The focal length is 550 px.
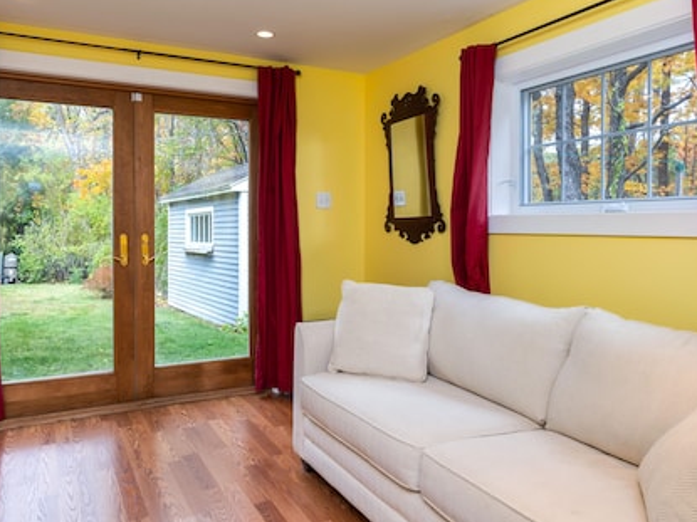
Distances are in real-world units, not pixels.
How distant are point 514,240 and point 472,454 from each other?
1449 mm

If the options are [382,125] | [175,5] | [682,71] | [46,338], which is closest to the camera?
[682,71]

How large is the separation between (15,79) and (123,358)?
71.7 inches

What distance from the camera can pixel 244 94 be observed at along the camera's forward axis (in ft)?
12.3

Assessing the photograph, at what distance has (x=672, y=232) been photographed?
2.23 metres

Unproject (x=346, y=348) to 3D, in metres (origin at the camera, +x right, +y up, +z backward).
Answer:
(-0.01, -0.43, -2.74)

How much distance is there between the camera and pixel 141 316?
3586 millimetres

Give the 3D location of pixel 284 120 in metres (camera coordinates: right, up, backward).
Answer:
(-0.45, 0.98, -3.78)

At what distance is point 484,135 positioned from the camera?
2947mm

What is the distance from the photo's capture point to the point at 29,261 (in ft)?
10.7

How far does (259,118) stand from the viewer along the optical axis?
3.75m

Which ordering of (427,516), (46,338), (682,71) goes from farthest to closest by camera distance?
1. (46,338)
2. (682,71)
3. (427,516)

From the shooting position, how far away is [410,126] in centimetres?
371

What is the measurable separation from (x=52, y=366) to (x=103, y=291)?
1.77 feet

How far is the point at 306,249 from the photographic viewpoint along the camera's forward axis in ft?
13.4

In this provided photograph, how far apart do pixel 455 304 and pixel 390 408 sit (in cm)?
72

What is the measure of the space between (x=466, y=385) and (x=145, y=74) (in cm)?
269

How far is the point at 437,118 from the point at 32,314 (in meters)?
2.78

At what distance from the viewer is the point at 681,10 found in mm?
2151

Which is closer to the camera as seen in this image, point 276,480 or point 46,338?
point 276,480

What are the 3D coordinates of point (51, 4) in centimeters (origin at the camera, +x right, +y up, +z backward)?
(-156, 135, -278)

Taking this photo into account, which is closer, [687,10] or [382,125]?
[687,10]

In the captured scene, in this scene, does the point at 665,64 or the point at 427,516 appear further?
the point at 665,64
